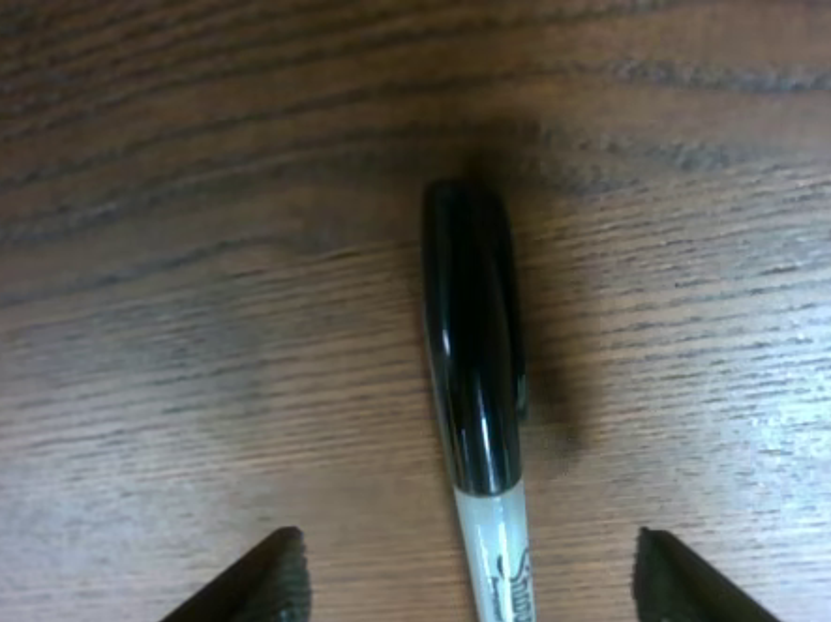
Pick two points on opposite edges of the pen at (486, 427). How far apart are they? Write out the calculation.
True size ~ 1.2 cm
Endpoints: (441, 432), (516, 424)
Size in pixels = sqrt((516 - 441)**2 + (432 - 424)**2) = 75 px
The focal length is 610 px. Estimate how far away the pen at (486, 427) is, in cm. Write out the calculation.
Depth = focal length * true size / size in pixels = 610 * 1.2 / 75 = 9.8 cm
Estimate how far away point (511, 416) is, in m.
0.099
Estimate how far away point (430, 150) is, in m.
0.091
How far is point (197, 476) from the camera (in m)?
0.124
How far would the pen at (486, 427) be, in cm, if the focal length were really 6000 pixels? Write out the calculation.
Depth = focal length * true size / size in pixels = 6000 * 1.2 / 75 = 96.0 cm
